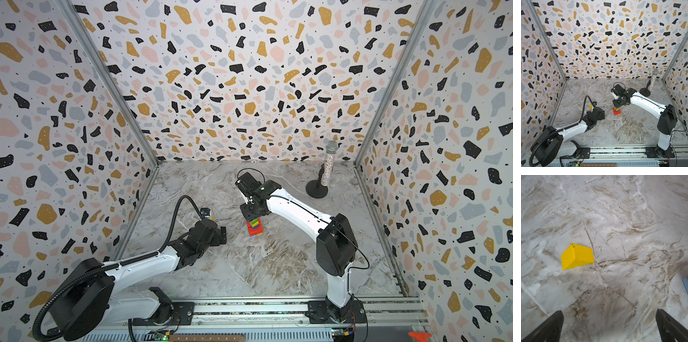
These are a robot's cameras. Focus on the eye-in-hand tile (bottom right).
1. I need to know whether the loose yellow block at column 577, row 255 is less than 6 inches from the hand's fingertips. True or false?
True.
